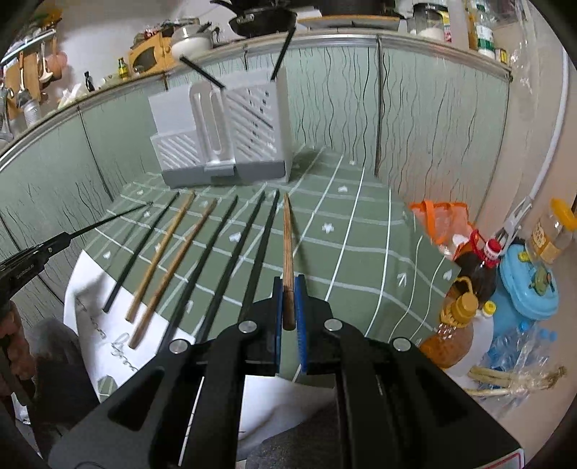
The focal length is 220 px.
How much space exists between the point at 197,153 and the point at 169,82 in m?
0.786

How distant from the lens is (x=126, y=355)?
14.4cm

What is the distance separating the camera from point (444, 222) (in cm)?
55.1

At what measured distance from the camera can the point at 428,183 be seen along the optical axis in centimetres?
62.2

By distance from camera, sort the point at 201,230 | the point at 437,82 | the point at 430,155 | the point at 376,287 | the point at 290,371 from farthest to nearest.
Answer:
the point at 430,155 > the point at 437,82 > the point at 201,230 > the point at 376,287 > the point at 290,371

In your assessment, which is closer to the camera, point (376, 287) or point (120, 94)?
point (376, 287)

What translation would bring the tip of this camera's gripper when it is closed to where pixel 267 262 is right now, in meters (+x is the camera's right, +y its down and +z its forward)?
(-0.020, -0.004, 0.100)

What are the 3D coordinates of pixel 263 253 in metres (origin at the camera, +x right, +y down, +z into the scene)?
(-0.025, 0.024, 0.239)

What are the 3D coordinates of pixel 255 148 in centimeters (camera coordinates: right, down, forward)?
(-4.7, -12.4, 31.7)

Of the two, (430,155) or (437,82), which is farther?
(430,155)

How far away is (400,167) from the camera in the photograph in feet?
2.089

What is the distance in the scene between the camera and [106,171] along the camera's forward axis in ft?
2.083

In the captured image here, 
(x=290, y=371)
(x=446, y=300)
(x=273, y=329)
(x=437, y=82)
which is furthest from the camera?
(x=437, y=82)

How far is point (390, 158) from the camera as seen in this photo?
2.086 feet

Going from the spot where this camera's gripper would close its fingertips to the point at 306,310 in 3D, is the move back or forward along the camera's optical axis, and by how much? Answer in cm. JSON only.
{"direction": "back", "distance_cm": 3.6}

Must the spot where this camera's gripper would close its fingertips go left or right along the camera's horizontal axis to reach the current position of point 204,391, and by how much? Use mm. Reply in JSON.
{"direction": "left", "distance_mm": 24}

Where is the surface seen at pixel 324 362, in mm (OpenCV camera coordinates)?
(13, 45, 66)

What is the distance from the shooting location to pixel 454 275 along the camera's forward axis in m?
0.234

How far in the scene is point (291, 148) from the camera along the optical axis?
36.2 centimetres

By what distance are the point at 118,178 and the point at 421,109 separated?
3.640ft

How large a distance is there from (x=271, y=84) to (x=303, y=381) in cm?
32.6

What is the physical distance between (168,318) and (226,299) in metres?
0.064

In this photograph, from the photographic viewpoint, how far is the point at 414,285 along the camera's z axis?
0.680ft

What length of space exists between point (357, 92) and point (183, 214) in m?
0.593

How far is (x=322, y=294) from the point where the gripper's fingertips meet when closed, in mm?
74

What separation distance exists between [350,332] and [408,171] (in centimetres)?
71.1

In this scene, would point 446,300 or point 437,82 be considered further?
point 437,82
